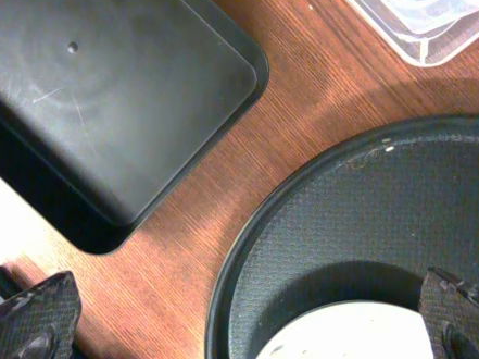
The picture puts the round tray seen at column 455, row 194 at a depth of 10.4 in.
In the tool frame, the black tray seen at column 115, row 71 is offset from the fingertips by 4.2 in to the left, 0.7 in up and 8.0 in forward.
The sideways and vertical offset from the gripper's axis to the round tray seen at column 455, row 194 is 6.0 in to the right and 2.5 in down.
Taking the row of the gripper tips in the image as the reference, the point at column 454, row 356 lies below it.
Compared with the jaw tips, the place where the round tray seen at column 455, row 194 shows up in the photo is higher.
